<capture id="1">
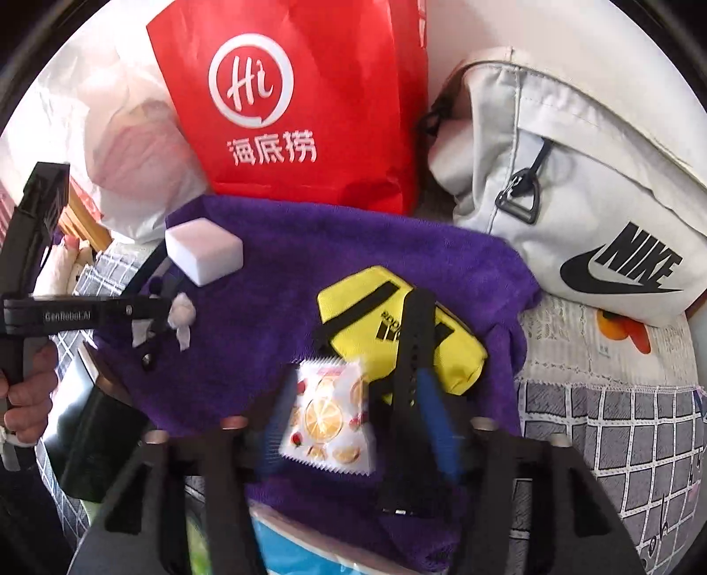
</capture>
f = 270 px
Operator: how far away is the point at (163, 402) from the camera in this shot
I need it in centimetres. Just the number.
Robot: 16.1
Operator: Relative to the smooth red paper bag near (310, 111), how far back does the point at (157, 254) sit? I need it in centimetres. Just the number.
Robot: 7.6
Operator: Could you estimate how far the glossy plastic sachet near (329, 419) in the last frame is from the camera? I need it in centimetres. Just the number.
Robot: 13.8
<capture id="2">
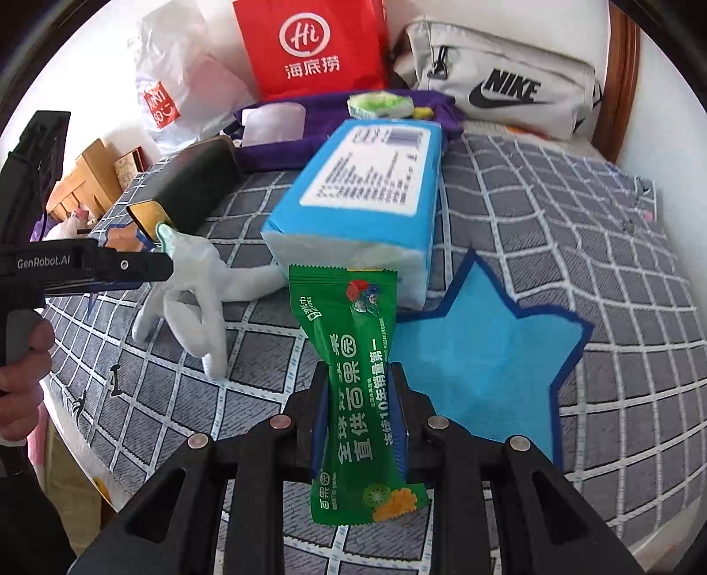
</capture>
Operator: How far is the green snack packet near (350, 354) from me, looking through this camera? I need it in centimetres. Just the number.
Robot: 11.8
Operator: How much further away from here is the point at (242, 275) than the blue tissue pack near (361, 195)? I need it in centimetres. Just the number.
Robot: 3.2
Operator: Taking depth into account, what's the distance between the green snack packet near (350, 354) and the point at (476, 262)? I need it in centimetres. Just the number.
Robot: 11.6
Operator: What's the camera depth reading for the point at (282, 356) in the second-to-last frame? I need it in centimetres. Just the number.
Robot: 18.2
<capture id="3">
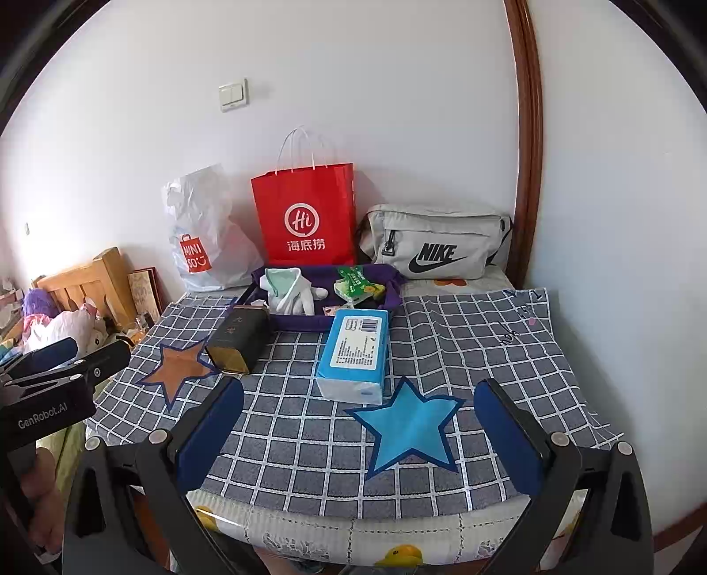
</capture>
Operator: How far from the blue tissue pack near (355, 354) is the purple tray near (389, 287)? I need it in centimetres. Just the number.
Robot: 22.8
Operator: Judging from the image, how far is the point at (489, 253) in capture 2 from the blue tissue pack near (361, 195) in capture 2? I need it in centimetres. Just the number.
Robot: 10.6
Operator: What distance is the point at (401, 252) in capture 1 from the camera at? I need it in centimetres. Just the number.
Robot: 21.0
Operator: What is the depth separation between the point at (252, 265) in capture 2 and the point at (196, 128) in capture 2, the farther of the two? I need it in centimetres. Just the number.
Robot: 16.2
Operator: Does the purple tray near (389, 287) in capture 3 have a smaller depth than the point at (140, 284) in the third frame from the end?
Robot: nope
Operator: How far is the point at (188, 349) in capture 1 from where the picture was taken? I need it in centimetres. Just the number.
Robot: 19.1
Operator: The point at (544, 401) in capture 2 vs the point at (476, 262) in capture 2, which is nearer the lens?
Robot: point at (544, 401) in capture 2
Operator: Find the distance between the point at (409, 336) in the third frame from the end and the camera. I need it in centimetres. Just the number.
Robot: 15.3
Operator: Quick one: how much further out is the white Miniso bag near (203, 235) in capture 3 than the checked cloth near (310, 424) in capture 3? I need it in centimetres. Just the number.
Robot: 20.8
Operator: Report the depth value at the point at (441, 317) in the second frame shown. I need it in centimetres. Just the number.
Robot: 15.6
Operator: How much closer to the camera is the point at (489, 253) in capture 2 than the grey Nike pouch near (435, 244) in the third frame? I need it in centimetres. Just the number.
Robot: 43.4
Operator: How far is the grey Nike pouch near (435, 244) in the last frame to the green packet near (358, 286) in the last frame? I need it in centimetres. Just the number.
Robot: 22.2
